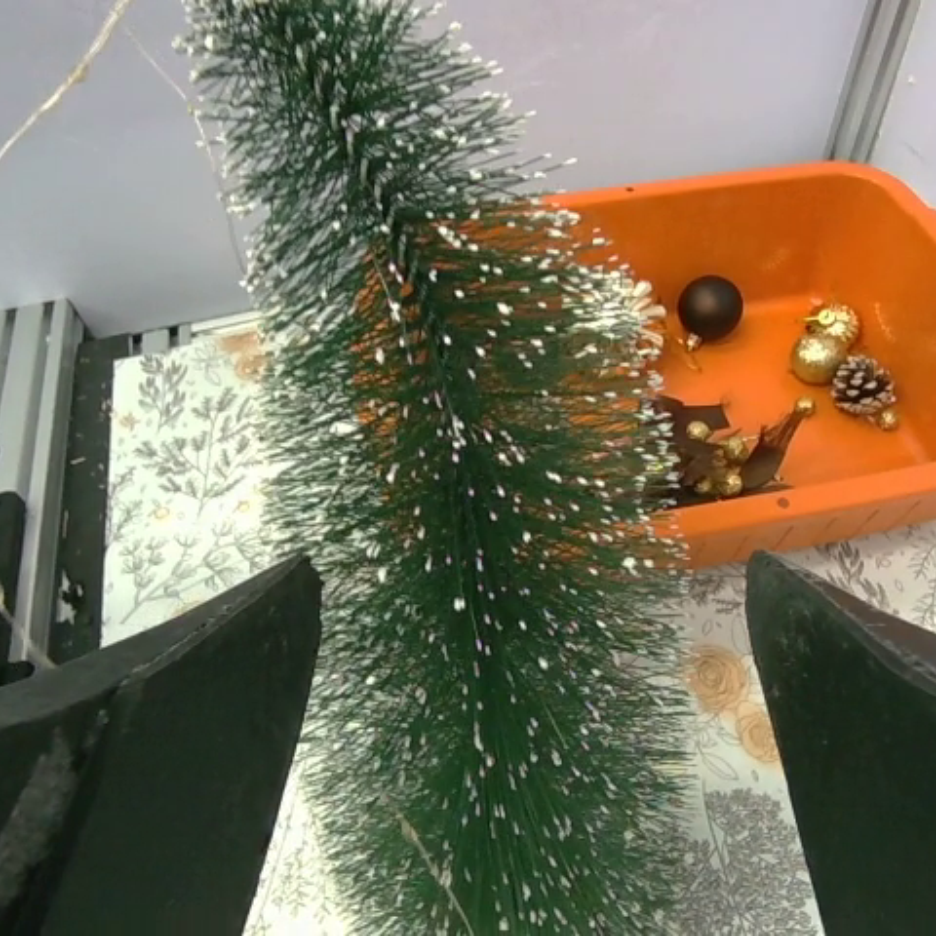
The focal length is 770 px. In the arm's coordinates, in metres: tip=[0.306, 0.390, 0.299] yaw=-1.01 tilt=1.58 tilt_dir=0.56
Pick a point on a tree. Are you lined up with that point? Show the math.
Tree: at (463, 527)
Going straight down, the gripper lands at: (542, 899)
Error right in the image ~ -0.015 m
Error up in the image ~ 0.016 m
Image right, in the arm's axes = (cos(yaw), sin(yaw)) = (cos(-1.01), sin(-1.01)) = (0.532, -0.847)
Image up, in the arm's axes = (-sin(yaw), cos(yaw)) = (0.847, 0.532)
Move = error right * image right + error up * image up = -0.015 * (0.532, -0.847) + 0.016 * (0.847, 0.532) = (0.006, 0.021) m
New position = tip + move = (0.306, 0.390) + (0.006, 0.021) = (0.312, 0.411) m
Distance to move = sqrt(0.006**2 + 0.021**2) = 0.022 m
Lined up (within 0.02 m)? 0.022 >= 0.02, so no
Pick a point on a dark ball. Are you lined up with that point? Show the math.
Dark ball: at (708, 307)
Going straight down, the gripper lands at: (542, 899)
Error right in the image ~ 0.123 m
Error up in the image ~ 0.367 m
Image right, in the arm's axes = (cos(yaw), sin(yaw)) = (cos(-1.01), sin(-1.01)) = (0.532, -0.847)
Image up, in the arm's axes = (-sin(yaw), cos(yaw)) = (0.847, 0.532)
Move = error right * image right + error up * image up = 0.123 * (0.532, -0.847) + 0.367 * (0.847, 0.532) = (0.376, 0.091) m
New position = tip + move = (0.306, 0.390) + (0.376, 0.091) = (0.682, 0.481) m
Distance to move = sqrt(0.376**2 + 0.091**2) = 0.387 m
Lined up (within 0.02 m)? 0.387 >= 0.02, so no
